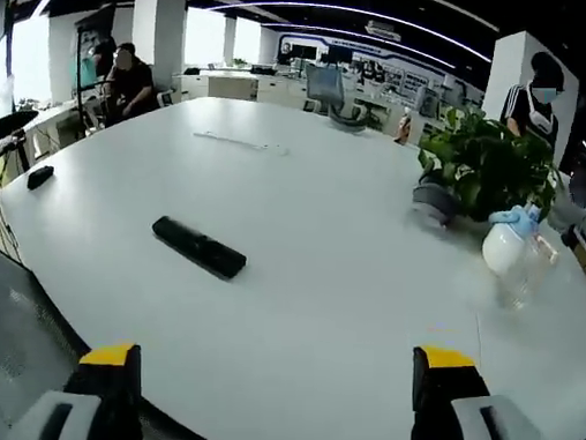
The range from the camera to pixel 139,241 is 0.295 metres.
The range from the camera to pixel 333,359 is 0.213 metres.
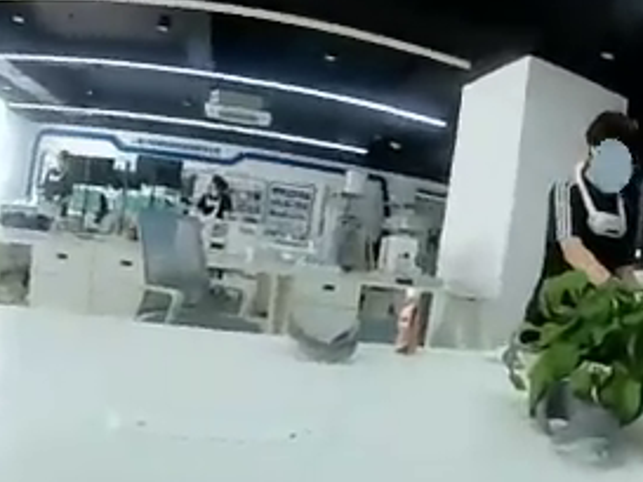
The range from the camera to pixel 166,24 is 3.903 metres.
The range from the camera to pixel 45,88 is 4.960 metres.
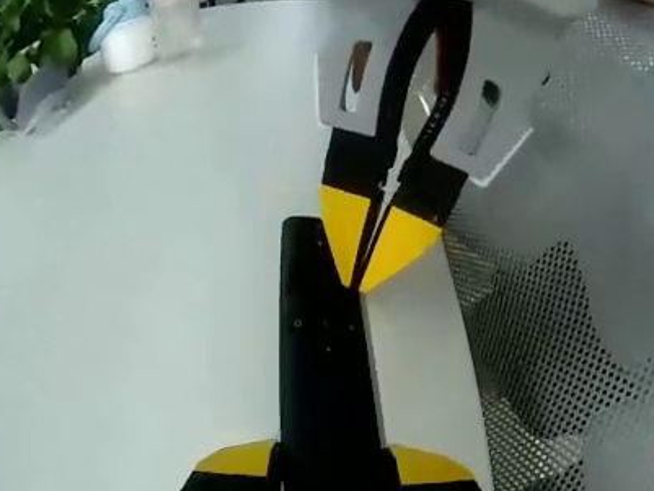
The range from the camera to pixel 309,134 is 0.280 metres.
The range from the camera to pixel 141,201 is 0.219 metres.
